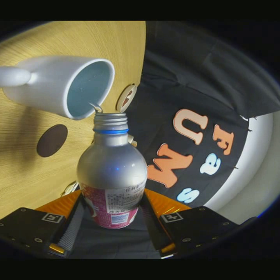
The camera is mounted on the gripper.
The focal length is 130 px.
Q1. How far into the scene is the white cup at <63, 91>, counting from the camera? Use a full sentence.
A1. From the viewpoint of this photo, the white cup at <63, 91> is 2.7 in away.

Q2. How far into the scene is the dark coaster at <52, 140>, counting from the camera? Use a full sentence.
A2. From the viewpoint of this photo, the dark coaster at <52, 140> is 9.9 in away.

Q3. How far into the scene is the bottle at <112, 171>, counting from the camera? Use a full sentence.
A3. From the viewpoint of this photo, the bottle at <112, 171> is 3.5 in away.

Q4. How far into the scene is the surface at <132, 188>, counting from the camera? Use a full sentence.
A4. From the viewpoint of this photo, the surface at <132, 188> is 3.8 in away.

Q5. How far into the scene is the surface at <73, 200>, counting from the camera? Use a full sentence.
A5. From the viewpoint of this photo, the surface at <73, 200> is 3.8 in away.

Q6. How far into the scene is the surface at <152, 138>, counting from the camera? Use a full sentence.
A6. From the viewpoint of this photo, the surface at <152, 138> is 37.6 in away.

